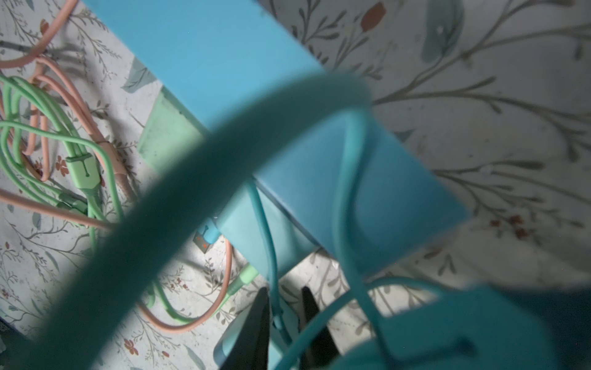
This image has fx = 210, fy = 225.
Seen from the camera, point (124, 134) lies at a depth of 14.1cm.
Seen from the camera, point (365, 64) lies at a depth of 8.6cm.
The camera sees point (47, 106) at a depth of 12.8cm.
